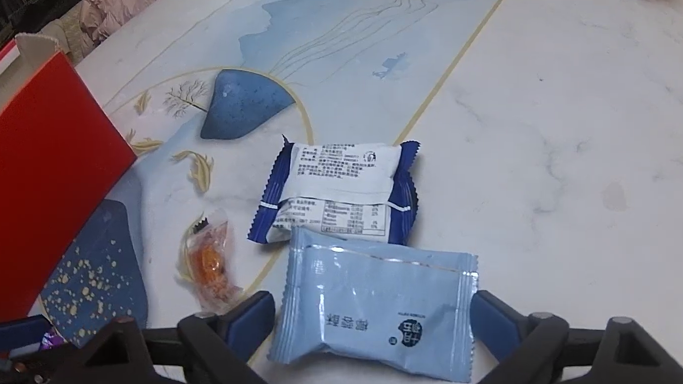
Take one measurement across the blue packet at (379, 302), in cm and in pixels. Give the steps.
Real span ≈ 5.0 cm
Endpoints: (370, 359), (389, 244)
Span in the image = √((389 − 370)² + (359 − 244)²) = 117 px
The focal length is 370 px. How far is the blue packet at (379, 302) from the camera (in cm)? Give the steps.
Depth = focal length × real span / span in the image = 370 × 5.0 / 117 = 15.8 cm
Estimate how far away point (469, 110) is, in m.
0.225
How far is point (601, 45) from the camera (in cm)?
26.1
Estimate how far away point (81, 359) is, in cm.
6.1
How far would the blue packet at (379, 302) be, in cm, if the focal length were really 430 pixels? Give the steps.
Depth = focal length × real span / span in the image = 430 × 5.0 / 117 = 18.4 cm
